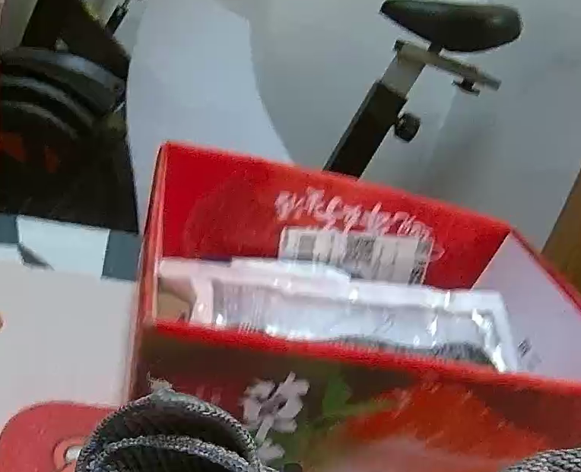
distance from the red strawberry box at <418, 413> to the exercise bike at <84, 55>? Answer in a sentence.
=> The distance is about 0.830 metres.
distance from pixel <278, 314> to pixel <412, 8>? Answer in a sentence.
=> The distance is about 0.733 metres.
distance from pixel <224, 201> to pixel <131, 70>? Answer in a sentence.
=> The distance is about 0.537 metres.
distance from pixel <539, 234> to pixel <191, 250>? Answer in a sentence.
=> The distance is about 0.643 metres.
Depth estimate for the red strawberry box at <418, 413>, please. Tell me briefly.
=> Depth: 0.249 metres.
Tell me: pixel <224, 201> or pixel <539, 234>, which is nearer the camera? Answer in a sentence.
=> The closer one is pixel <224, 201>.
